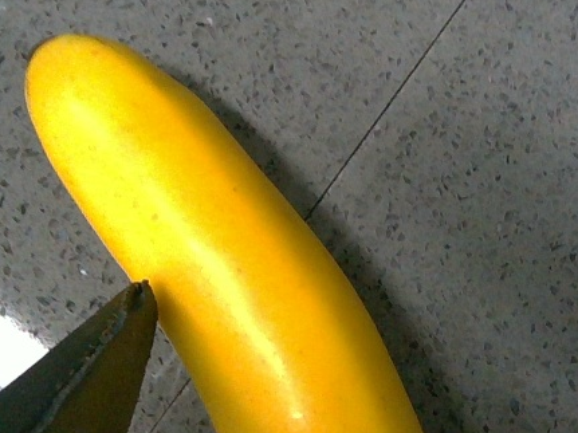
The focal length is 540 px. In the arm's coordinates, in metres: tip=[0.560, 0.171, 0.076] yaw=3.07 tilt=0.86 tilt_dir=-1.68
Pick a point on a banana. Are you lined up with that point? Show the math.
Banana: at (271, 330)
Spot straight below the gripper: (349, 295)
Offset right in the picture ≈ -0.016 m
Offset up in the picture ≈ -0.007 m
Picture right, in the arm's axes = (cos(yaw), sin(yaw)) = (cos(3.07), sin(3.07)) = (-0.997, 0.072)
Picture up, in the arm's axes = (-sin(yaw), cos(yaw)) = (-0.072, -0.997)
Move = offset right × picture right + offset up × picture up = -0.016 × (-0.997, 0.072) + (-0.007) × (-0.072, -0.997) = (0.016, 0.006) m
New position = tip + move = (0.560, 0.171) + (0.016, 0.006) = (0.576, 0.177) m
Length of the move = √(0.016² + 0.006²) = 0.017 m
Lined up (within 0.02 m)? 0.017 < 0.02, so yes
